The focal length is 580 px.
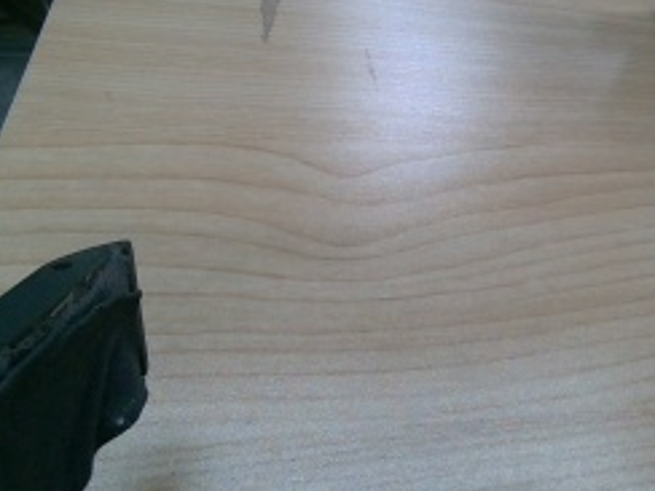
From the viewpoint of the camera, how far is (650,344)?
0.448ft

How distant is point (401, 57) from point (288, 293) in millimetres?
110

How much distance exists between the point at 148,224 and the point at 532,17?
182mm

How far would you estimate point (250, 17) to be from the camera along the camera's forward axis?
0.697 feet

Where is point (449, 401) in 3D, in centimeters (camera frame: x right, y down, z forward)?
(2.6, 3.3, 12.2)

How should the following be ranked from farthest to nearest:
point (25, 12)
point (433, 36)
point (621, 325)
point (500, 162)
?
point (25, 12)
point (433, 36)
point (500, 162)
point (621, 325)

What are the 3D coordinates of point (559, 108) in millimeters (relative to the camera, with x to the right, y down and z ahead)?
(81, -47, 196)

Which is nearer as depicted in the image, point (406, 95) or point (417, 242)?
point (417, 242)

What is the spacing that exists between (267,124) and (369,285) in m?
0.063

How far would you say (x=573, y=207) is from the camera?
0.165 m

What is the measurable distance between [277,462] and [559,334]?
0.239 ft

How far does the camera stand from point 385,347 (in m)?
0.129

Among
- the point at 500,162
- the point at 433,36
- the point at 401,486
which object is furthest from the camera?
the point at 433,36

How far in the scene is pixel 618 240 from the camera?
15.8 centimetres

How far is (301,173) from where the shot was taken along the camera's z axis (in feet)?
0.532

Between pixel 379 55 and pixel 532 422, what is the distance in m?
0.137

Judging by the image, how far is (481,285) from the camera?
0.143 metres

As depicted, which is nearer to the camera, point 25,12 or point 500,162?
point 500,162

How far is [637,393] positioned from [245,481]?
0.290 feet

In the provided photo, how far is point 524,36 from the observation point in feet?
0.743

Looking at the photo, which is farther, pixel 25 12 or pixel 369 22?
pixel 25 12

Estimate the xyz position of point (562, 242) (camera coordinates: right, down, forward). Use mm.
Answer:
(64, -1, 155)

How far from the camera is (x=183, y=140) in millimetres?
166
